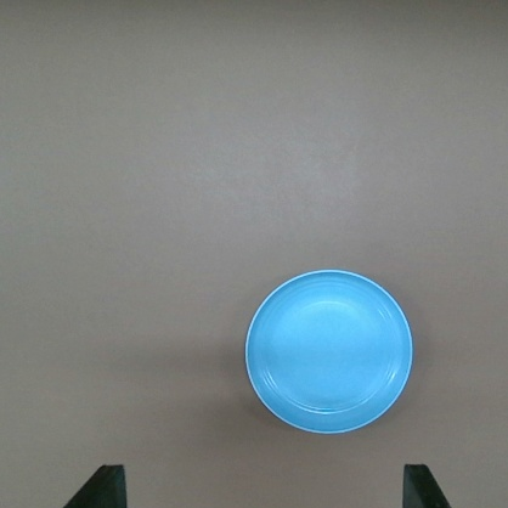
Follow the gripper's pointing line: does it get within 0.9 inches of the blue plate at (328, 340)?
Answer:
no
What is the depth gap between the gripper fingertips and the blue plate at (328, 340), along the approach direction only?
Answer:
0.408 metres or so.
